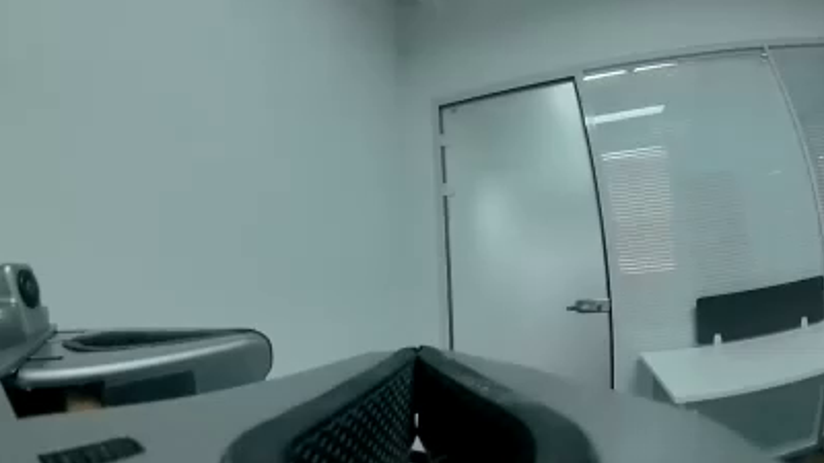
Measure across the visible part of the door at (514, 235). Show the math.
Real size ≈ 88.4 cm
Endpoints: (443, 240), (601, 230)
Apparent size = √((601 - 443)² + (240 - 230)²) = 158 px
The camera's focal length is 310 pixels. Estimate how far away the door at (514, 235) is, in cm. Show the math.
Depth = focal length × real size / apparent size = 310 × 88.4 / 158 = 173.4 cm
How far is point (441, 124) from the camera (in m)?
2.018
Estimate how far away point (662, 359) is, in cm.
110.7
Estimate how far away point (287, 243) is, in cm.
111.0
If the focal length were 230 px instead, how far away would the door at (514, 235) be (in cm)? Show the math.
Depth = focal length × real size / apparent size = 230 × 88.4 / 158 = 128.7 cm
